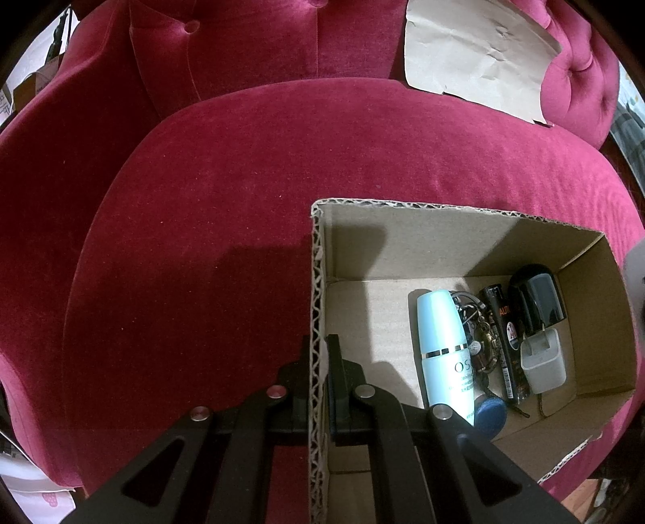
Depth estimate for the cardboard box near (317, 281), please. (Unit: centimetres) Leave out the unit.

7.8

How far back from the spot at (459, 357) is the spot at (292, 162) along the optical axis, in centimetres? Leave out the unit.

8.2

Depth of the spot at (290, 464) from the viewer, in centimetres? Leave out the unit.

10.6

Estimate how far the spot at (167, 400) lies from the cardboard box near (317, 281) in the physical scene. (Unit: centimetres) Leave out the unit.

12.8

